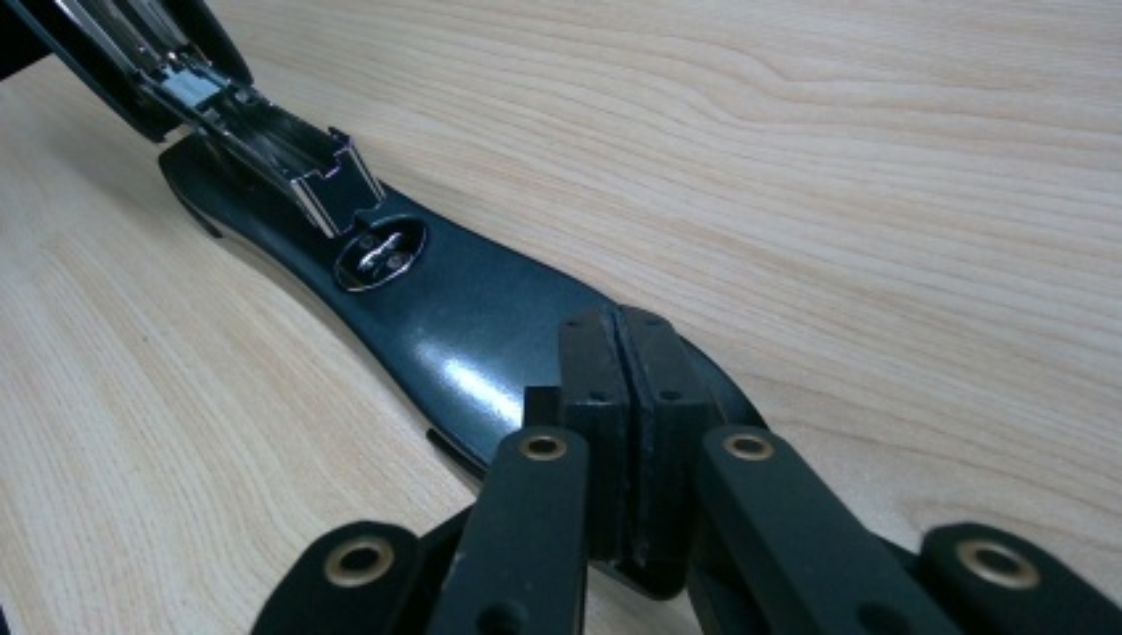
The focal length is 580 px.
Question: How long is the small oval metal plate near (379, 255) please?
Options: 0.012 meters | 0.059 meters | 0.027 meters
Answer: 0.027 meters

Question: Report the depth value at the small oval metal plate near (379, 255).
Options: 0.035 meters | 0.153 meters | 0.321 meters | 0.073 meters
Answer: 0.153 meters

